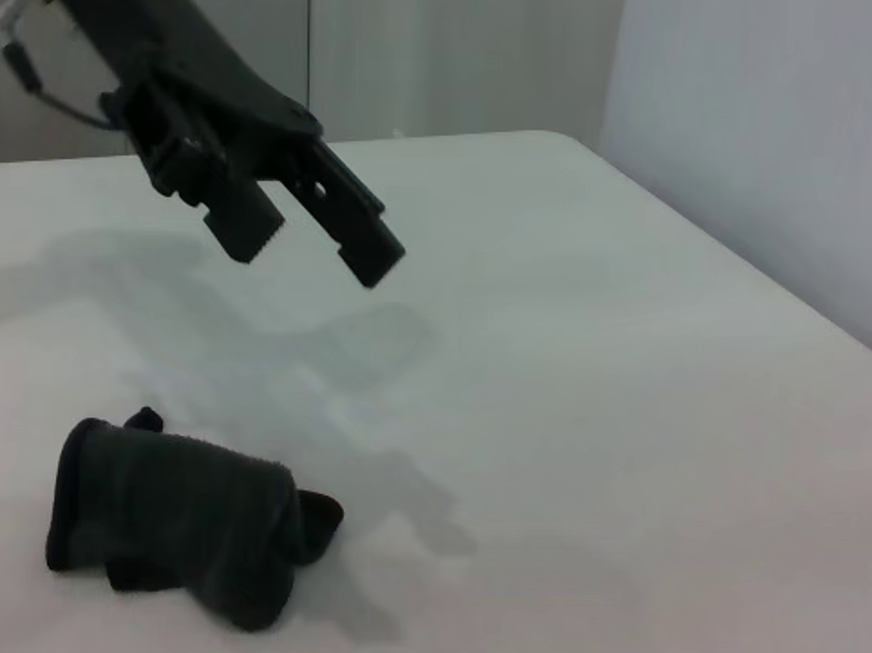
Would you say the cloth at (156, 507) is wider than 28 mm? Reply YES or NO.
YES.

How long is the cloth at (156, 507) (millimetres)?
Approximately 104 mm.

